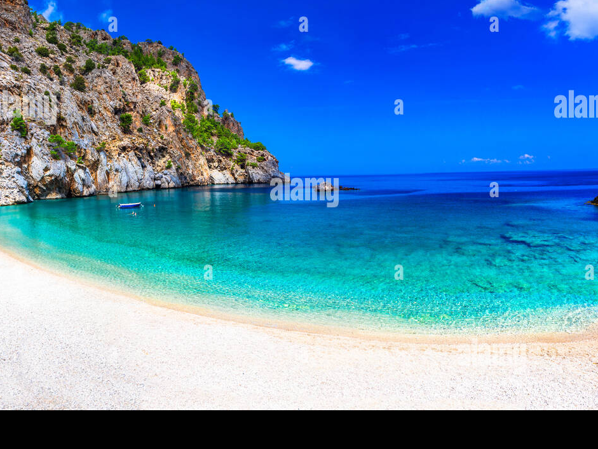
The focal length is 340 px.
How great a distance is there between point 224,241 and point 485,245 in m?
16.8

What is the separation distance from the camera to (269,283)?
14.0 m

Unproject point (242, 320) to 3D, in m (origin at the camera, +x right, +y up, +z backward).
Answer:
(-1.71, -2.91, -10.42)

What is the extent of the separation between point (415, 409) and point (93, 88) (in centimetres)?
9301

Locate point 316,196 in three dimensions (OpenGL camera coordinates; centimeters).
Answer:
(351, 574, -6901)

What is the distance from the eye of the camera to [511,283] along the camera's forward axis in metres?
13.7

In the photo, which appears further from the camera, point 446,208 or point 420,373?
point 446,208

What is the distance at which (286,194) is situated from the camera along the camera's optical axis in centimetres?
7178

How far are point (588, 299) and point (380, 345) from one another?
28.7 feet

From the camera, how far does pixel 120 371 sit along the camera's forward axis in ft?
22.5

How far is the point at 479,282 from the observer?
550 inches

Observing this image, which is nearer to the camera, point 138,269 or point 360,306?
point 360,306

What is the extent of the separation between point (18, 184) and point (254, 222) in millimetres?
37129

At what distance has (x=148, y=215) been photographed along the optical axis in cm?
3676

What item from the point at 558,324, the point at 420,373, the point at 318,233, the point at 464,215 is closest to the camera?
the point at 420,373

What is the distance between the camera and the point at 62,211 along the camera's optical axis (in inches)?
1515

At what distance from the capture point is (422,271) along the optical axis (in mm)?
15525

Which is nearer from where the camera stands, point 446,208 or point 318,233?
point 318,233

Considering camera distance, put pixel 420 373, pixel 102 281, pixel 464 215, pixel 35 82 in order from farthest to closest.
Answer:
1. pixel 35 82
2. pixel 464 215
3. pixel 102 281
4. pixel 420 373

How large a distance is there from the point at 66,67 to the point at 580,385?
96.4 meters

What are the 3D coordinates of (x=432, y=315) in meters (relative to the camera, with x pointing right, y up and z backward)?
(4.21, -2.87, -10.74)

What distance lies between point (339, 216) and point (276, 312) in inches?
1080
